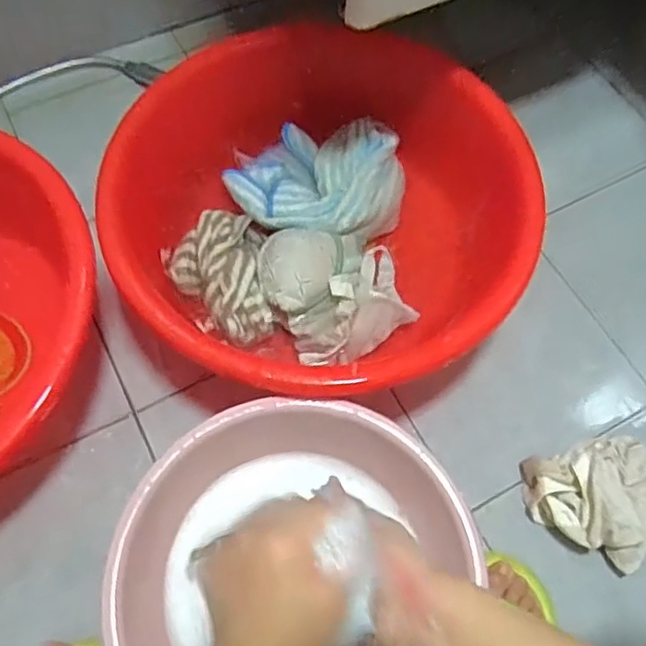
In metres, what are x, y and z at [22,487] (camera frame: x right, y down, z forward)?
(-0.343, 0.188, 0.711)

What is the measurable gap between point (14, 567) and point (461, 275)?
616 mm

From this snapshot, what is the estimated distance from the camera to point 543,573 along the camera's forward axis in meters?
0.702

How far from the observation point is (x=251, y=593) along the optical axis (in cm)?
33.8

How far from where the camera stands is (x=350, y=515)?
0.376m

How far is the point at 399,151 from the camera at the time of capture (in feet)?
2.883

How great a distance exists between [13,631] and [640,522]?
703mm

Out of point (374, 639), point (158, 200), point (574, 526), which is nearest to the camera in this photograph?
point (374, 639)

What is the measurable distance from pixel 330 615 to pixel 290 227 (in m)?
0.536

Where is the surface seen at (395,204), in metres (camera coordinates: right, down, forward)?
(0.099, -0.162, 0.852)

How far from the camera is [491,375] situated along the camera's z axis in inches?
31.80

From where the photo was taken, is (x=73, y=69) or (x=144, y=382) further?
(x=73, y=69)

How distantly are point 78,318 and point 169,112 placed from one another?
291 mm

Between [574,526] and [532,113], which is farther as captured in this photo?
[532,113]

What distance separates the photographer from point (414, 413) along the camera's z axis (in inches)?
30.72

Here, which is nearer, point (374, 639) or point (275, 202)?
point (374, 639)

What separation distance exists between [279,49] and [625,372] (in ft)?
2.133

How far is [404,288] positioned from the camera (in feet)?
2.714

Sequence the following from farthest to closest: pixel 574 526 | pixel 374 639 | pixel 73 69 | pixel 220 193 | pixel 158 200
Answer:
pixel 73 69
pixel 220 193
pixel 158 200
pixel 574 526
pixel 374 639

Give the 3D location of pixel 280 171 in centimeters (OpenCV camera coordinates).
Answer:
(-5.8, -20.8, 85.6)

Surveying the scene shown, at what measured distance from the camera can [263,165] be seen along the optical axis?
2.830 ft

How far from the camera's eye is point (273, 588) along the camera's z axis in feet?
1.122

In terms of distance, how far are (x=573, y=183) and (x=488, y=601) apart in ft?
2.607
